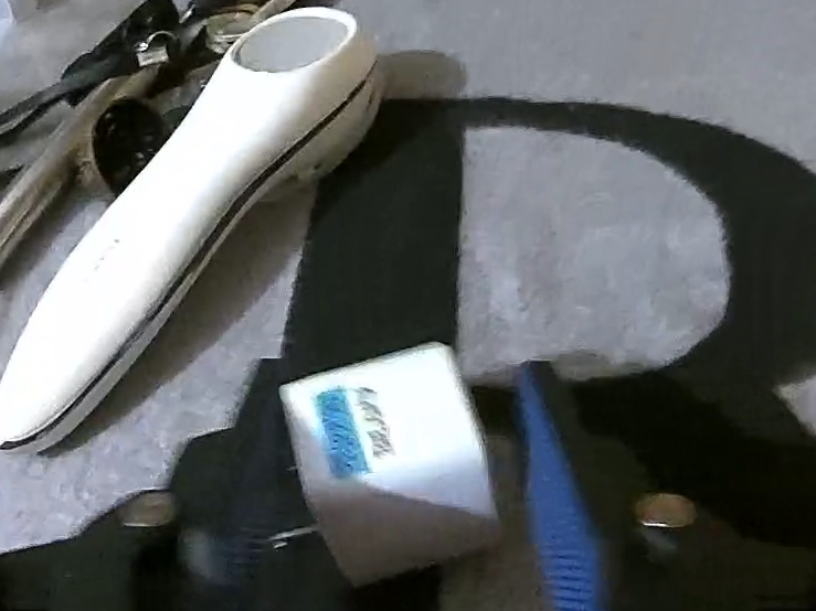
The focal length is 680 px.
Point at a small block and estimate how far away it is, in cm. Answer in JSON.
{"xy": [389, 456], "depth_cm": 11.1}
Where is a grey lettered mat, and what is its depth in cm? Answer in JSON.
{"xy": [638, 57], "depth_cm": 21.9}
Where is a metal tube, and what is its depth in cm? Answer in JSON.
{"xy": [18, 212], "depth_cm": 18.4}
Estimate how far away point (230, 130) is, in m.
0.17
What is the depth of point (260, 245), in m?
0.18
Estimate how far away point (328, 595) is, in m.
0.12
